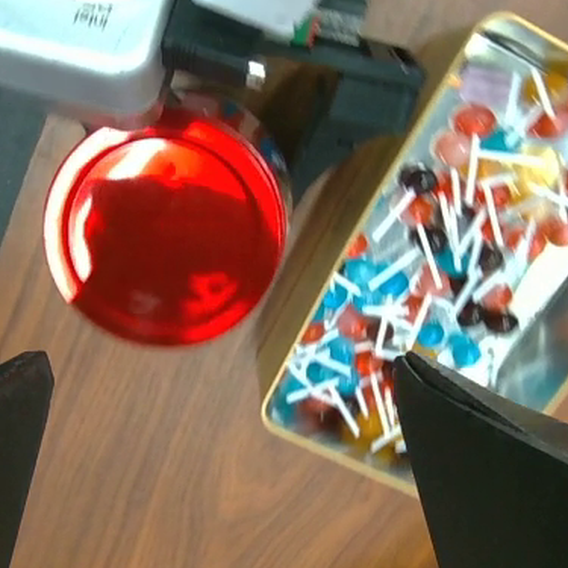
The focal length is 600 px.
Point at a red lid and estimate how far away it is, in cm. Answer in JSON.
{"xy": [167, 214], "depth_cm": 15.0}
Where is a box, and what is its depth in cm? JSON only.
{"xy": [530, 206], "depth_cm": 26.8}
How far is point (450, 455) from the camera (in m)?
0.112
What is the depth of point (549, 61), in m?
0.241
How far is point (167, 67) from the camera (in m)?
0.111
